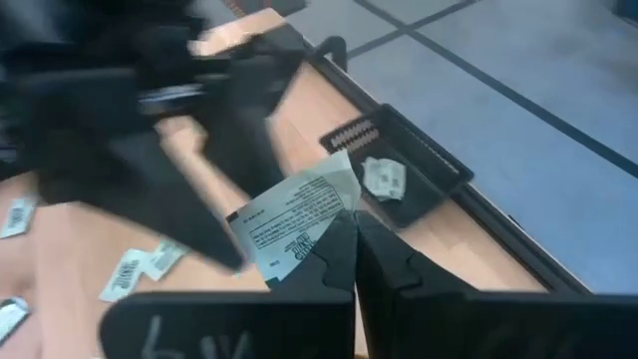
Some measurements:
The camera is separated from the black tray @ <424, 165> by 42 centimetres.
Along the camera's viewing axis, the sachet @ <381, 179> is 41 centimetres out.
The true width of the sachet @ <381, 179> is 6 centimetres.
